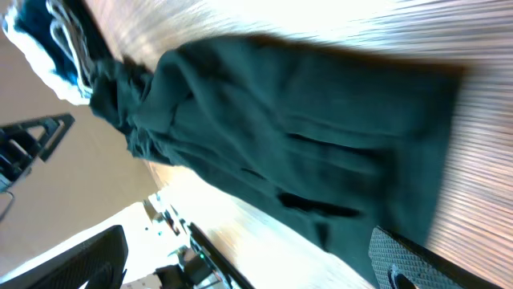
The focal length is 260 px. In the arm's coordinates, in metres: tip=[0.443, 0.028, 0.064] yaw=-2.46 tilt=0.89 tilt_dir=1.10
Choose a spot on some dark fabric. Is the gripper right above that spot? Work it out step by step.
Dark fabric: pixel (309, 127)
Going straight down, the gripper lands at: (337, 169)
Error right in the picture: about -0.016 m
Error up in the picture: about 0.018 m
Picture right, in the arm's axes = (cos(yaw), sin(yaw)) = (cos(-2.46), sin(-2.46)) = (-0.777, -0.630)
Picture up, in the arm's axes = (-sin(yaw), cos(yaw)) = (0.630, -0.777)
Move = error right * picture right + error up * picture up = -0.016 * (-0.777, -0.630) + 0.018 * (0.630, -0.777) = (0.024, -0.004) m
Target = tip + move = (0.443, 0.028) + (0.024, -0.004) = (0.467, 0.024) m
Distance to move = sqrt(0.024^2 + (-0.004)^2) = 0.024 m
Lined up (within 0.02 m)? 0.024 >= 0.02, so no
